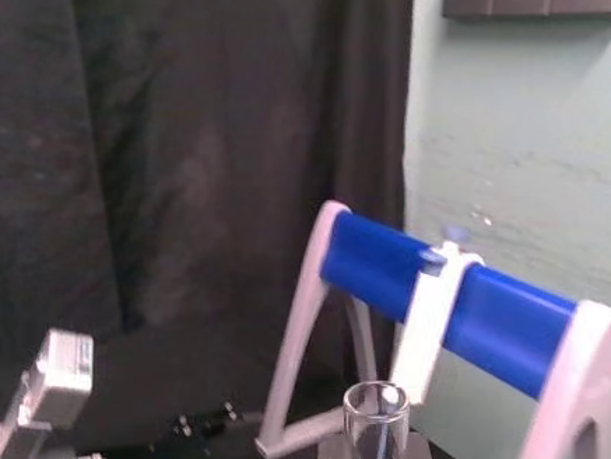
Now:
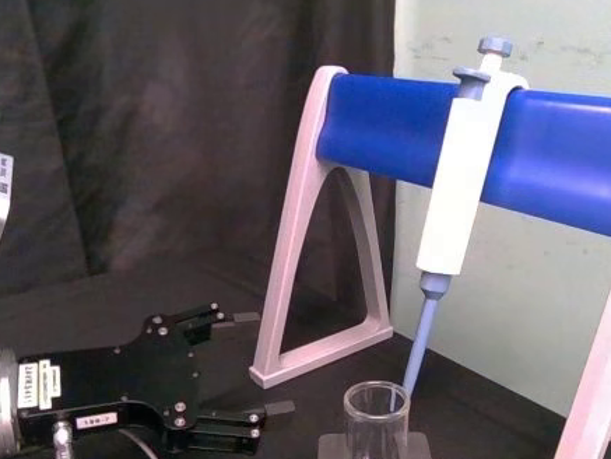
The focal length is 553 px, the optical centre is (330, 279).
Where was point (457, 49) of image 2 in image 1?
[459, 147]
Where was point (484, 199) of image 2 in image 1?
[444, 345]
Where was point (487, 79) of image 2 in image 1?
[444, 261]
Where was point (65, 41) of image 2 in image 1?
[118, 143]
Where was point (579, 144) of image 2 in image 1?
[512, 321]
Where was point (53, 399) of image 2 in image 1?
out of view
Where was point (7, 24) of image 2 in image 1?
[72, 132]
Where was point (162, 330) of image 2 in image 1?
[186, 430]
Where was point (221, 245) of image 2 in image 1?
[241, 308]
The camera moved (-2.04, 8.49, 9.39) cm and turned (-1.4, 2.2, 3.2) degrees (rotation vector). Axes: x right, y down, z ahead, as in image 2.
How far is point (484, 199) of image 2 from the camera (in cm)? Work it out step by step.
Same point in image 1: (444, 345)
Lens distortion: small
With the camera's turn undone = (444, 345) rotated by (1.4, -2.2, -3.2) degrees = (425, 325)
Shift in y = 325 - 199 = 126 px
Pixels from centre = 325 - 279 = 46 px
Depth = (focal length × move down - pixels from centre × move ahead) / shift = (553 × 8.49 - 46 × 9.39) / 126 = (4694.97 - 431.94) / 126 = 4263.03 / 126 = 33.8 cm
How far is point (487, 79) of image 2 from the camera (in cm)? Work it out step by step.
Same point in image 1: (444, 261)
Lens distortion: small
With the camera's turn undone = (444, 261) rotated by (1.4, -2.2, -3.2) degrees = (421, 242)
Shift in y = 242 - 79 = 163 px
Pixels from centre = 242 - 279 = -37 px
Depth = (focal length × move down - pixels from centre × move ahead) / shift = (553 × 8.49 - (-37) × 9.39) / 163 = (4694.97 - (-347.43)) / 163 = 5042.4 / 163 = 30.9 cm
